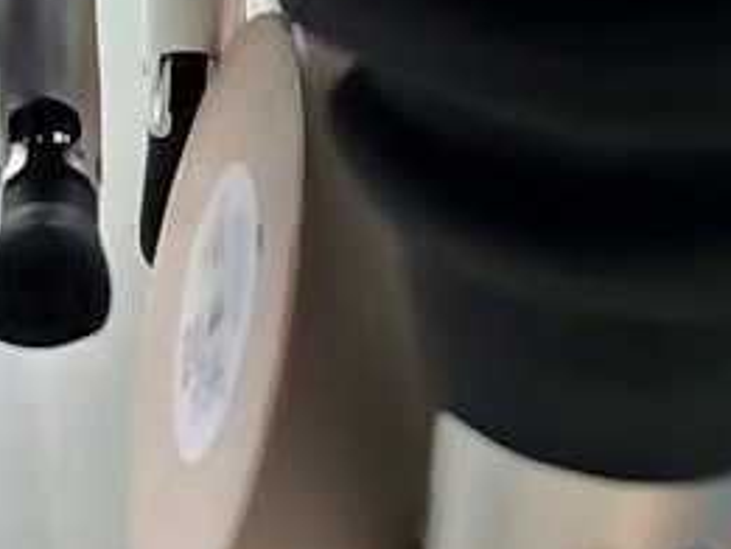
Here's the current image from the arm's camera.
Which is nearer to the camera, would you say: pixel x=589, y=536 or pixel x=29, y=169?
A. pixel x=589, y=536
B. pixel x=29, y=169
Answer: A. pixel x=589, y=536
Is pixel x=222, y=449 more distant from the camera than 6 centimetres?
A. Yes
B. No
Answer: A. Yes
how far apart pixel x=222, y=449 and pixel x=513, y=29
A. 4 centimetres
B. 6 centimetres
Answer: B. 6 centimetres
By what amount is pixel x=4, y=4 deeper than pixel x=513, y=29?
A. 1 centimetre
B. 7 centimetres
C. 2 centimetres
D. 4 centimetres
Answer: B. 7 centimetres
What's the distance from my viewpoint to pixel x=575, y=317?
A. 14 centimetres
B. 7 centimetres
Answer: B. 7 centimetres
How far would I have to move to get from pixel x=589, y=536 to pixel x=4, y=4 in a straight line?
A. 17 centimetres
B. 10 centimetres
Answer: B. 10 centimetres
Give me the depth of pixel x=617, y=410.
A. 32 centimetres
B. 15 centimetres
C. 7 centimetres
D. 69 centimetres
Answer: C. 7 centimetres
I'd like to know the distance between pixel x=29, y=169 and pixel x=617, y=410.
A. 27 centimetres
B. 16 centimetres
C. 10 centimetres
D. 46 centimetres
Answer: C. 10 centimetres
